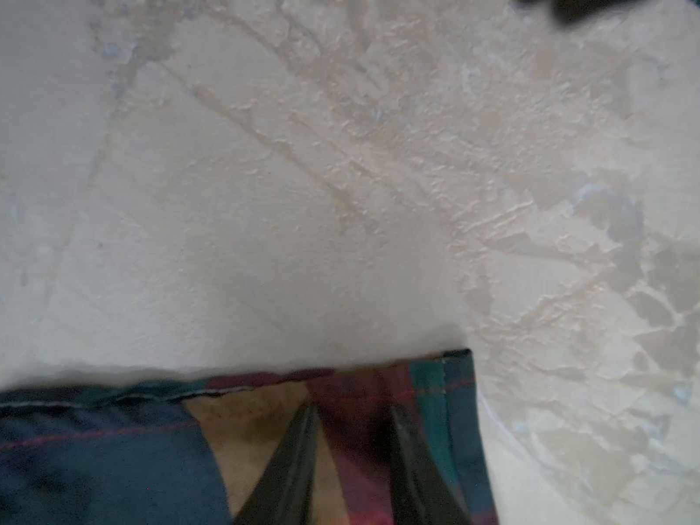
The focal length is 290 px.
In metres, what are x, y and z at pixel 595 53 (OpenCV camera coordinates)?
(0.091, -0.072, 0.105)

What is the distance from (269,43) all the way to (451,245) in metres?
0.087

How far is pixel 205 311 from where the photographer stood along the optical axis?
95 millimetres

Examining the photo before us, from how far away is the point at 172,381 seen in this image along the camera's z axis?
0.311ft

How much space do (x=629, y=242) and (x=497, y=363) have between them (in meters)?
0.067

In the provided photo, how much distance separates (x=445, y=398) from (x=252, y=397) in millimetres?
63

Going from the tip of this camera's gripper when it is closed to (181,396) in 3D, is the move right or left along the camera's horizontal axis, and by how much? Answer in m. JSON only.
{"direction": "left", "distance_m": 0.053}

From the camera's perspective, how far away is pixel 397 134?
99 mm

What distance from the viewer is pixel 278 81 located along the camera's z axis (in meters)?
0.095

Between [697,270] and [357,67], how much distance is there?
0.484 feet

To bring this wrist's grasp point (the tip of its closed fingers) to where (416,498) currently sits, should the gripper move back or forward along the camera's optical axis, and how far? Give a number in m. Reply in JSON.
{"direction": "back", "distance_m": 0.028}

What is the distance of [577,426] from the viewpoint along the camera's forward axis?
0.109 m

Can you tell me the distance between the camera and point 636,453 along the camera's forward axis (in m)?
0.112

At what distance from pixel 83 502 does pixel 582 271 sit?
0.177 meters

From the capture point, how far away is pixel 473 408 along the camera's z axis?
0.102m

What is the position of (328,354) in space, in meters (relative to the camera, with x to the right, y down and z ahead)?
(-0.007, 0.028, 0.099)

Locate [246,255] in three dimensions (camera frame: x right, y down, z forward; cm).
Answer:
(-3.4, -0.2, 9.6)

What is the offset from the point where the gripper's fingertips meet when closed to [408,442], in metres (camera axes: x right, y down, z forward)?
(0.015, -0.004, -0.017)

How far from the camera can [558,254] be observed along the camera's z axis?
0.106m

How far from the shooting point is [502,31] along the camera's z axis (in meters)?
0.102

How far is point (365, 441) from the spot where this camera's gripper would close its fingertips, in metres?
0.008

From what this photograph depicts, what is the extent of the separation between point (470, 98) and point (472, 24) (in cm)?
2.4
